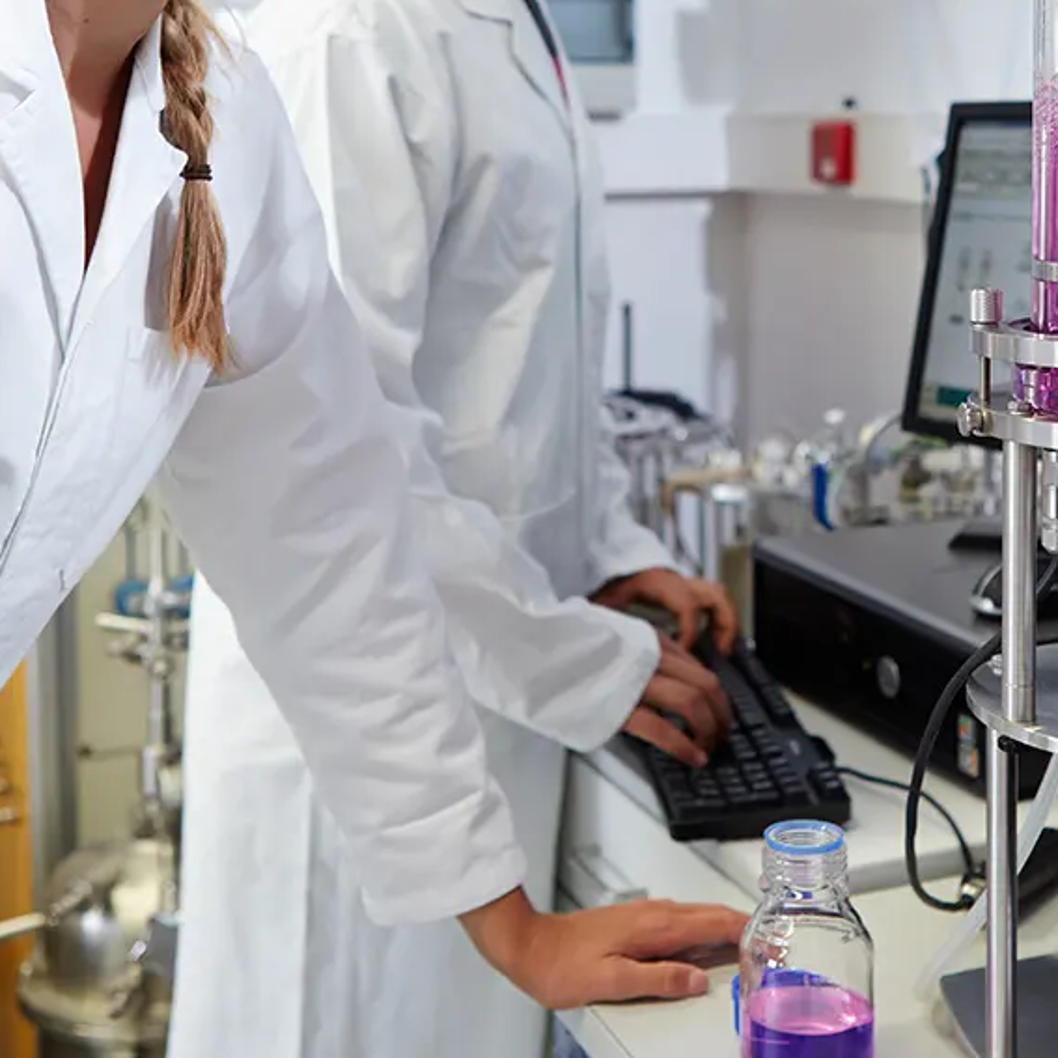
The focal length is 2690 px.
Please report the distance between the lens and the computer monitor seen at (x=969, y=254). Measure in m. 2.28 meters.
